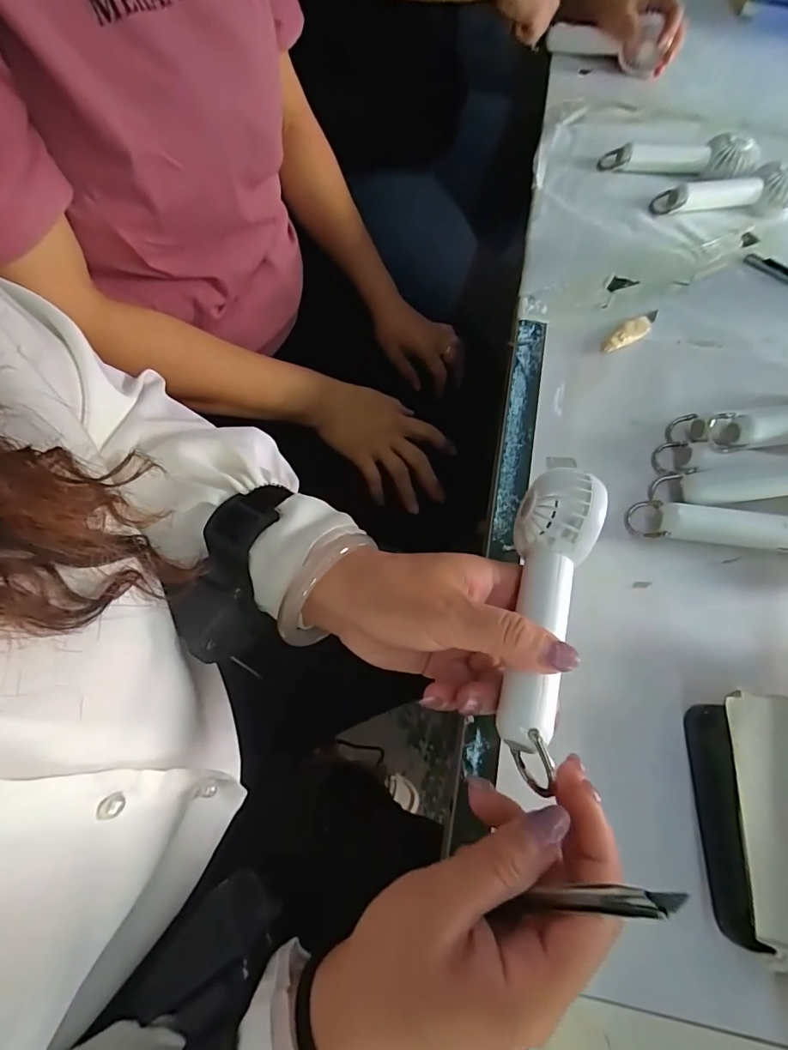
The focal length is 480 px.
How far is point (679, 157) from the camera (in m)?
0.493
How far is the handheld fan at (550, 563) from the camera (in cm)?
23.6
